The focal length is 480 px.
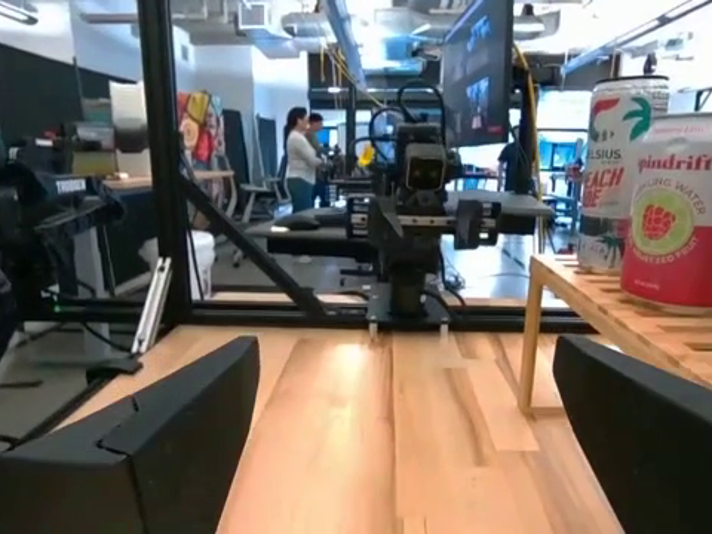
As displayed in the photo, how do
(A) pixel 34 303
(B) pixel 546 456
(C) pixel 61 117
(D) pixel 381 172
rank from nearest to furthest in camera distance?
1. (B) pixel 546 456
2. (D) pixel 381 172
3. (A) pixel 34 303
4. (C) pixel 61 117

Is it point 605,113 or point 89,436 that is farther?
point 605,113

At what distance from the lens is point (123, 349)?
66.2 cm

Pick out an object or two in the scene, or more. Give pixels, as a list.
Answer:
- person (297, 149)

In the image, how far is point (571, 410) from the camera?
9.8cm

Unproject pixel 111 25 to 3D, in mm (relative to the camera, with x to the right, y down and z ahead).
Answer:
(-2197, -2173, 4341)

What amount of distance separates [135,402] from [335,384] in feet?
1.66

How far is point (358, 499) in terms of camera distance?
0.38m

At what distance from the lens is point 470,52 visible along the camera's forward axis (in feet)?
4.16

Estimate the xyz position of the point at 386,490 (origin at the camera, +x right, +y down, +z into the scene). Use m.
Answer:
(0.025, 0.181, 0.386)

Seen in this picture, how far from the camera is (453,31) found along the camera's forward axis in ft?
4.72

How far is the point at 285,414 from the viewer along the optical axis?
0.50 m

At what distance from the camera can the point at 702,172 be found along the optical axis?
0.888 feet

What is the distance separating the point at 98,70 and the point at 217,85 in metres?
1.75

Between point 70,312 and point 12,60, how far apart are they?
2.60 m

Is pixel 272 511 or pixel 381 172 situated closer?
pixel 272 511

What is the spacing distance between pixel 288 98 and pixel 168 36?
5105 millimetres

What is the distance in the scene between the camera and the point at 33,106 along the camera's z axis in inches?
108.55
